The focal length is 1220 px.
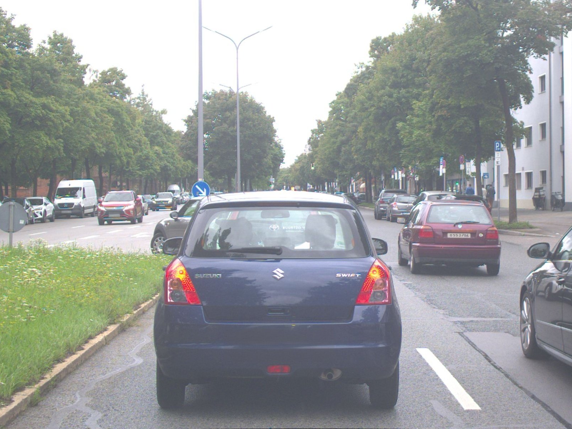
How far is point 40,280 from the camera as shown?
15897 millimetres

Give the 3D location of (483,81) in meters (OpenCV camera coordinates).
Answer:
(7.40, -4.96, 45.82)

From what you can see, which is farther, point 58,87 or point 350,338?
point 58,87

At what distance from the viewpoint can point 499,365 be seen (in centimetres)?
1060

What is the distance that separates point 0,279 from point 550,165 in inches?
2444

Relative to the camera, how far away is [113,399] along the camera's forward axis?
885cm

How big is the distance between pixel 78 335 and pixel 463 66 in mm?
36653

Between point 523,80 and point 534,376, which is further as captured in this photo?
point 523,80

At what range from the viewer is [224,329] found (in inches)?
309

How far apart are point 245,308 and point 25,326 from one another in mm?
3682

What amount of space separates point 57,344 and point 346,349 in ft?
10.3

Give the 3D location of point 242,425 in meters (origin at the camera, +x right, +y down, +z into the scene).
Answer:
(-0.28, 1.35, 7.90)

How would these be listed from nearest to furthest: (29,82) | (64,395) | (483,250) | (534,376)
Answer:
1. (64,395)
2. (534,376)
3. (483,250)
4. (29,82)

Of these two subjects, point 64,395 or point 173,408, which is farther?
point 64,395

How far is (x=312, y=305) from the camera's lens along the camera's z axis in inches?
310

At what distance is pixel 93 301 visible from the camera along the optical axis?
1288cm

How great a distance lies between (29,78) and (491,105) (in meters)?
25.3

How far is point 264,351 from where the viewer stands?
25.6 ft

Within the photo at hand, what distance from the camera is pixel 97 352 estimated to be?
10.9m

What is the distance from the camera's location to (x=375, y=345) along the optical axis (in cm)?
790

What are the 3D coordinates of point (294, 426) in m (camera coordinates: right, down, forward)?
(0.05, 1.35, 7.82)

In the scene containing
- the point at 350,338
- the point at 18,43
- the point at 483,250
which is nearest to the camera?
the point at 350,338

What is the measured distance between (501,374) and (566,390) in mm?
987
